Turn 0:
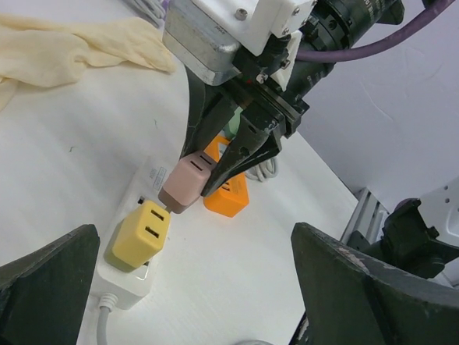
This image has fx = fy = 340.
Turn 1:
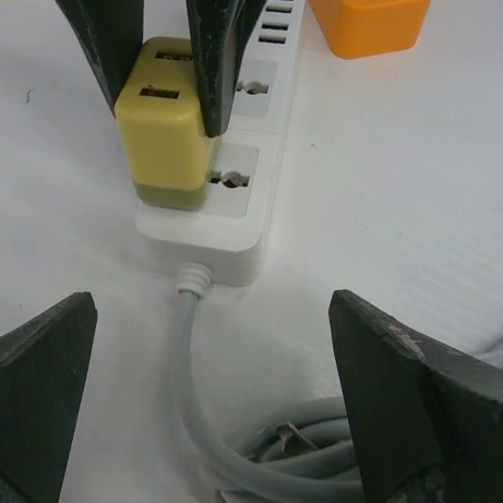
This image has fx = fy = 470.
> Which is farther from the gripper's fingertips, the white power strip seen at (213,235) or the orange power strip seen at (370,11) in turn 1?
The orange power strip.
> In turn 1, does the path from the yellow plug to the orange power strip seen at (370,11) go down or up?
Up.
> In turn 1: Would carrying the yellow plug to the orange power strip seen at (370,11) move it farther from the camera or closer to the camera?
Farther.
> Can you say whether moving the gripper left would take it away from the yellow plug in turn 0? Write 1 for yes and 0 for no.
0
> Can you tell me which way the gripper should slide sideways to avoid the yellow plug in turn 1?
Right.
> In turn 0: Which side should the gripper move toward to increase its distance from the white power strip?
Right.
